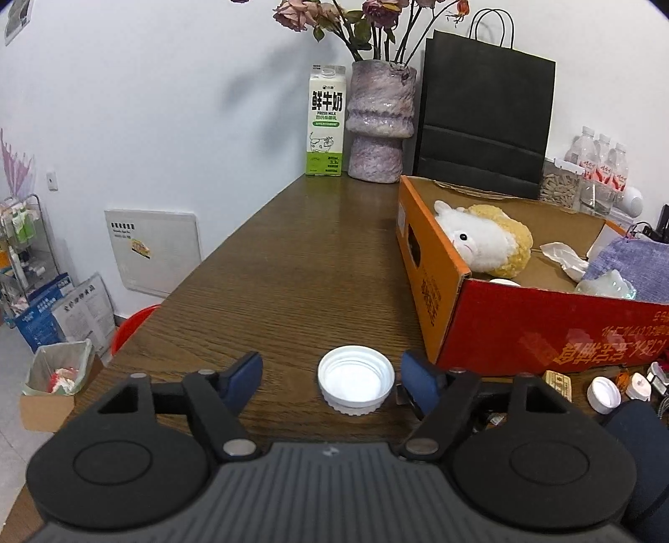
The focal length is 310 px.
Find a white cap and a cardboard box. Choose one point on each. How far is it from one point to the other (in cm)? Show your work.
White cap: pixel (356, 378), depth ≈ 16.0 cm
Cardboard box: pixel (481, 327), depth ≈ 15.3 cm
Offset across the image ≈ 7.2 cm
Depth offset = 16.0 − 15.3 = 0.7 cm
Distance = √(offset across the image² + depth offset²) = √(7.2² + 0.7²) = 7.2 cm
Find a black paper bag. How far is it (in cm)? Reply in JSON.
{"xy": [486, 98], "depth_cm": 45.7}
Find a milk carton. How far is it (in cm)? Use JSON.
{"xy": [328, 79], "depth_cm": 51.2}
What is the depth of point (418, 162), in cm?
54.5
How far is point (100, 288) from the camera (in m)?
1.07
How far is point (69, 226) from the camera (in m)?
0.96
